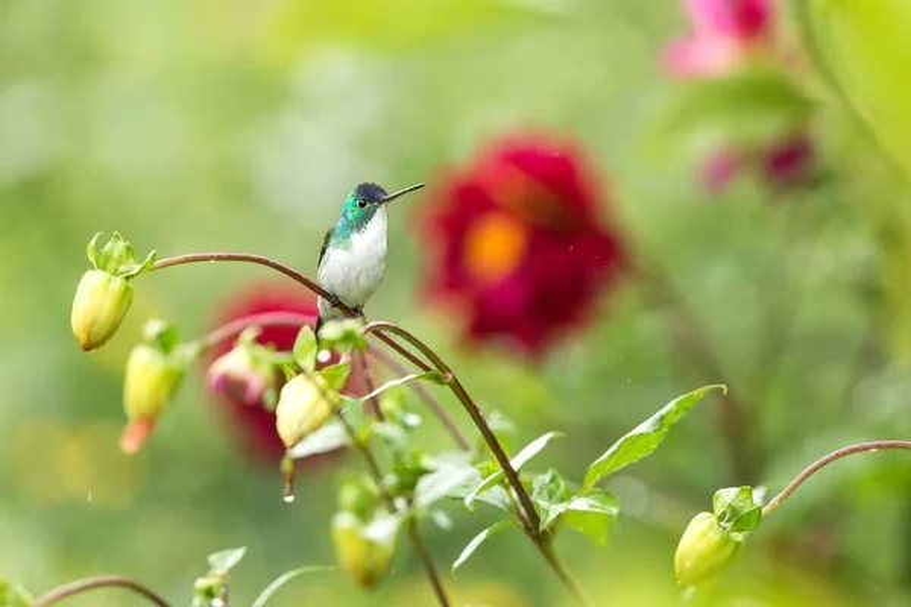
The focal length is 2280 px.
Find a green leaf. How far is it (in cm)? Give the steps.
Pixel: (643, 437)
Endpoints: (582, 484), (718, 384)
Span in the image = √((718 - 582)² + (484 - 384)²) = 169 px
True span ≈ 7.3 cm
Distance = focal length × true span / span in the image = 2280 × 7.3 / 169 = 98.5 cm
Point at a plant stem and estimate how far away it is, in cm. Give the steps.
Pixel: (292, 276)
Endpoints: (158, 261), (428, 367)
Span in the image = √((428 - 158)² + (367 - 261)²) = 290 px
True span ≈ 12.2 cm
Distance = focal length × true span / span in the image = 2280 × 12.2 / 290 = 95.9 cm
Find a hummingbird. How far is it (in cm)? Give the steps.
Pixel: (356, 251)
Endpoints: (318, 334), (378, 185)
Span in the image = √((378 - 318)² + (334 - 185)²) = 161 px
True span ≈ 7.9 cm
Distance = focal length × true span / span in the image = 2280 × 7.9 / 161 = 111.9 cm
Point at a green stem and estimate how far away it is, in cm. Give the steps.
Pixel: (472, 416)
Endpoints: (386, 322), (539, 542)
Span in the image = √((539 - 386)² + (542 - 322)²) = 268 px
True span ≈ 11.1 cm
Distance = focal length × true span / span in the image = 2280 × 11.1 / 268 = 94.4 cm
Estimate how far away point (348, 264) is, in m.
1.116
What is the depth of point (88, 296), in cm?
99.2
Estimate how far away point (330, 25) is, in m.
1.429
